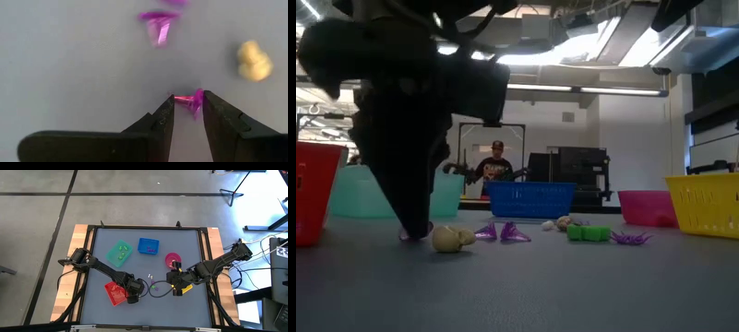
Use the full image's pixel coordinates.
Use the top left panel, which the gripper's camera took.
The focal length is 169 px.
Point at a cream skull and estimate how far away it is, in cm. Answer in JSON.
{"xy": [253, 60], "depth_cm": 9.9}
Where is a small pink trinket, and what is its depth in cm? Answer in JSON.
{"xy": [190, 101], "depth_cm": 10.9}
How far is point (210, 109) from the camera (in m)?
0.09
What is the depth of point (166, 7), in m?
0.10
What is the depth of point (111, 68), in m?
0.10
